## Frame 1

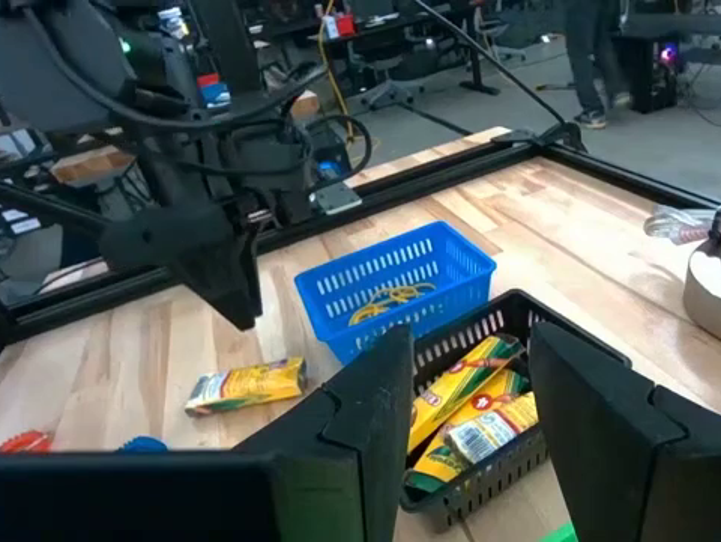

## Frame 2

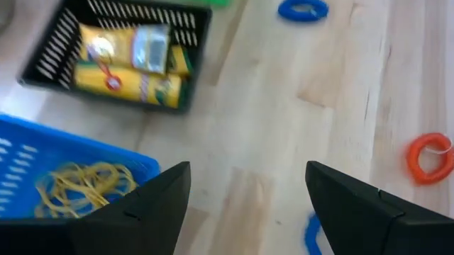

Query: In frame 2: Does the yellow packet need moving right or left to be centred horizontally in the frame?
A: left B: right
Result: B
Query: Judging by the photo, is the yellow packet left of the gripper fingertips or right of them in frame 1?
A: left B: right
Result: A
